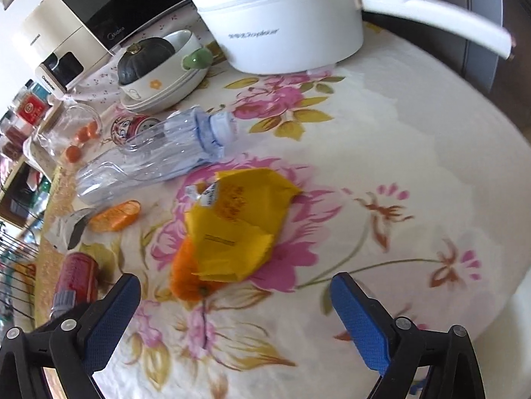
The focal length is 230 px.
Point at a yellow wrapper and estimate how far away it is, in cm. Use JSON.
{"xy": [233, 223], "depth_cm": 16.1}
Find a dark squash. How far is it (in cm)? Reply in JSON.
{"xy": [145, 55], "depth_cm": 27.6}
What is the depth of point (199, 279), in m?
0.160
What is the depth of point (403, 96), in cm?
18.2
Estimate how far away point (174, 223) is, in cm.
22.9
